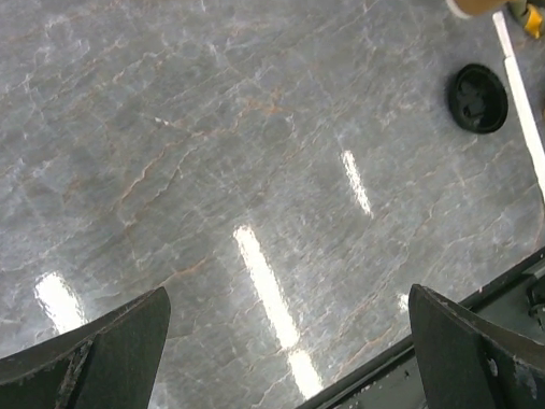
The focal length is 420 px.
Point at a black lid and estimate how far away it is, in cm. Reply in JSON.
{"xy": [477, 99], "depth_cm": 54.5}
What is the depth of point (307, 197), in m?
0.452
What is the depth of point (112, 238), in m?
0.375
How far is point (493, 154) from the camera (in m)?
0.562
